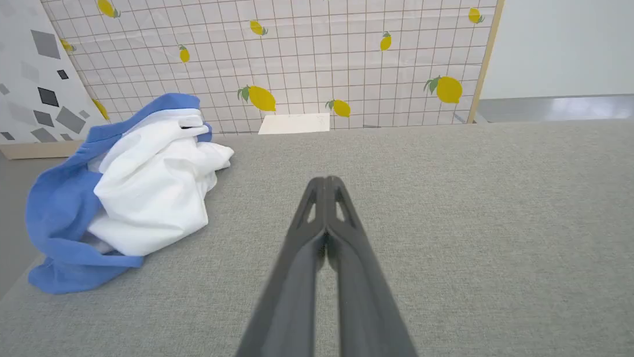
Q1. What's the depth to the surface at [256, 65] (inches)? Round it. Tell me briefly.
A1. The surface at [256, 65] lies at roughly 32 inches from the camera.

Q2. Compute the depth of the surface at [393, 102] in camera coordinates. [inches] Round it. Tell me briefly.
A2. In camera coordinates, the surface at [393, 102] has a depth of 35 inches.

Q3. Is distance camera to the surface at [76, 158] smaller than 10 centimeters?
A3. No.

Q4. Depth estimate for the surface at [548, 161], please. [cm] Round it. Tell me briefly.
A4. Measured from the camera, the surface at [548, 161] is 32 centimeters away.

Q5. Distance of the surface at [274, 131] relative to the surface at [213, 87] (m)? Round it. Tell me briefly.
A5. The surface at [213, 87] and the surface at [274, 131] sit about 0.24 meters from each other.

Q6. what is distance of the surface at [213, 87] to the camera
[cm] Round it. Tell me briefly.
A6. In camera coordinates, the surface at [213, 87] has a depth of 87 centimeters.

